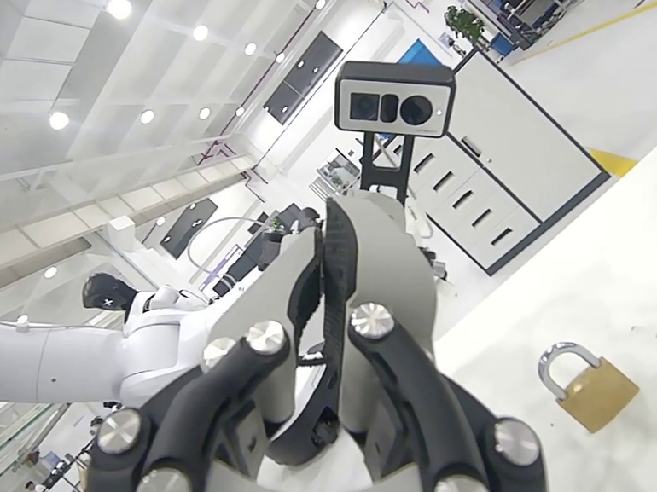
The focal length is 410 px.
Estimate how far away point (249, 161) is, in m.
6.467
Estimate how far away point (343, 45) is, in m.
6.294
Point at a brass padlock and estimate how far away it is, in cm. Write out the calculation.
Location: (601, 390)
Endpoints: (561, 405), (603, 358)
Apparent size = √((603 - 561)² + (405 - 358)²) = 63 px
Real size ≈ 4.2 cm
Distance from the camera = focal length × real size / apparent size = 410 × 4.2 / 63 = 27.3 cm
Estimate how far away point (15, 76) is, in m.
3.530
